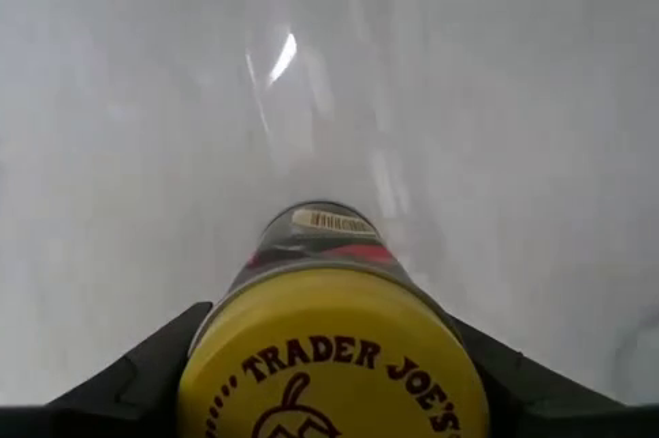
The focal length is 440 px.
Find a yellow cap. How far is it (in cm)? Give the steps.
Position in the image: (335, 403)
Edges: (183, 379), (478, 379)
Size in pixels = 478 - 183 = 295 px
Physical size ≈ 4.2 cm
Depth = focal length × physical size / size in pixels = 440 × 4.2 / 295 = 6.3 cm
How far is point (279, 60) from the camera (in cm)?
20.0
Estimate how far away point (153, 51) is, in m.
0.204
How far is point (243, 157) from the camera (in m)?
0.208
